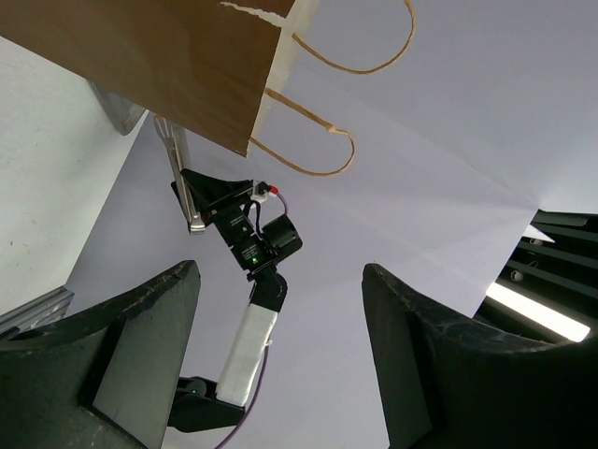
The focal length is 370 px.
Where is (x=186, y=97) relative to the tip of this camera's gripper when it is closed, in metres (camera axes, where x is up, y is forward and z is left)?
(0.116, 0.128, 0.075)

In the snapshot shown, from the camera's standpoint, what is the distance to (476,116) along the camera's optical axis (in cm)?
70.4

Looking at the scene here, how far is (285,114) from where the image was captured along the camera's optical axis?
2.863 feet

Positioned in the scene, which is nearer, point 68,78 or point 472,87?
point 68,78

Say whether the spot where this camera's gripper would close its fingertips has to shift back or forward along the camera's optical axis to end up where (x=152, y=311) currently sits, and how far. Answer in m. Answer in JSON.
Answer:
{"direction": "back", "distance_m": 0.050}

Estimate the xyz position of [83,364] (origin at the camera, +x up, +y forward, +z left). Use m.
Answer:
(-0.025, 0.067, 0.038)

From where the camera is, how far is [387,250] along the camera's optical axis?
934 mm

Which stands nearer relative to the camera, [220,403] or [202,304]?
[220,403]

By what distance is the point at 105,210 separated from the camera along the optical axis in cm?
85.6

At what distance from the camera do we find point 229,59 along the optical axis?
0.213 m

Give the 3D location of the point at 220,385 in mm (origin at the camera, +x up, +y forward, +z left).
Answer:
(-280, 649, 128)

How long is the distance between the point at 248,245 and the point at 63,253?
0.397m

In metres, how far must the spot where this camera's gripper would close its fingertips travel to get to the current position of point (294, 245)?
0.529

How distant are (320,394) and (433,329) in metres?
0.986

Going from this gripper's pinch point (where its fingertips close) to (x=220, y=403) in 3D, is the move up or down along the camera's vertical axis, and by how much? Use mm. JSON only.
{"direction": "down", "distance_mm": 286}

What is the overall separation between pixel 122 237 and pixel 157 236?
0.081 m

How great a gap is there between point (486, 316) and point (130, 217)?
2.518 meters

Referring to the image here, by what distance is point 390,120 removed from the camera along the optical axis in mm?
892

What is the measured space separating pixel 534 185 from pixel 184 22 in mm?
897

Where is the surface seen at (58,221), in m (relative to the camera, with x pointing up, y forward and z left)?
(0.013, 0.657, 0.422)

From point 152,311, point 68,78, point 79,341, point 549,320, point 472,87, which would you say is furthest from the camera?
point 549,320

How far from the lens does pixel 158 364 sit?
104mm

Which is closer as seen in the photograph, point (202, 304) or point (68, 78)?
point (68, 78)

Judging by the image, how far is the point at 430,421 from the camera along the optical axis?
78 millimetres

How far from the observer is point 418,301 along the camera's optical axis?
0.100 meters

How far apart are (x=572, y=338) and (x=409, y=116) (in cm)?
181.3

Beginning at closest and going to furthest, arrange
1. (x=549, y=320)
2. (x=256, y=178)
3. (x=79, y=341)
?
(x=79, y=341) < (x=256, y=178) < (x=549, y=320)
